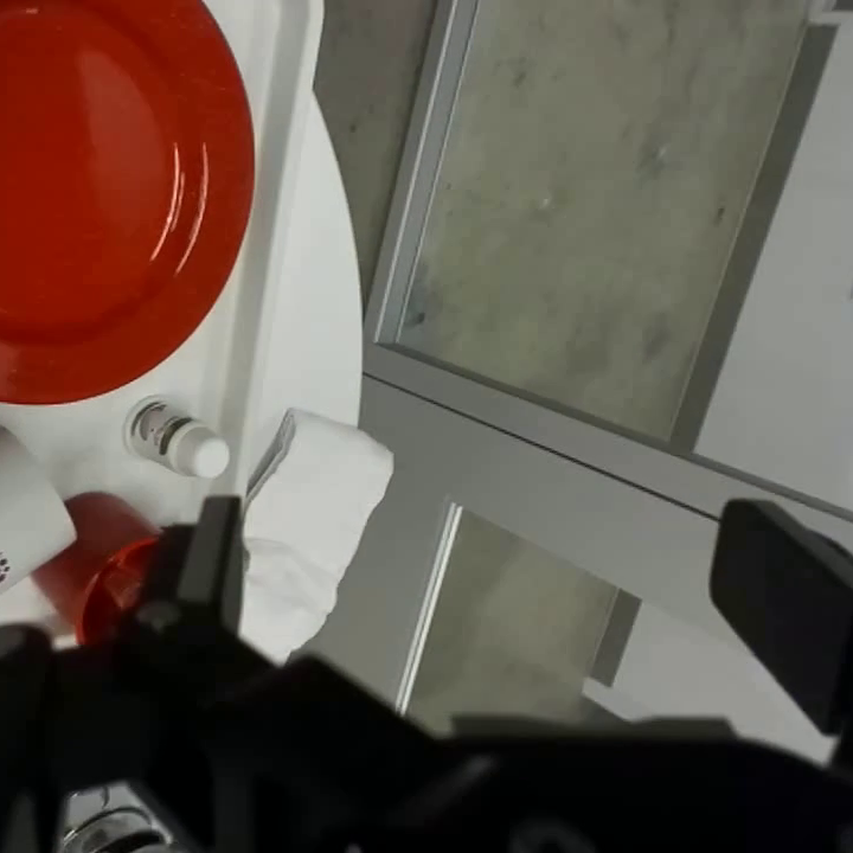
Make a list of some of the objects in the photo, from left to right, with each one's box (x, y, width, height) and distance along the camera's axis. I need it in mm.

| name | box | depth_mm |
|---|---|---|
| red cup | [32, 492, 128, 152] | 500 |
| small white bottle | [126, 397, 104, 82] | 550 |
| white cloth | [240, 409, 153, 253] | 699 |

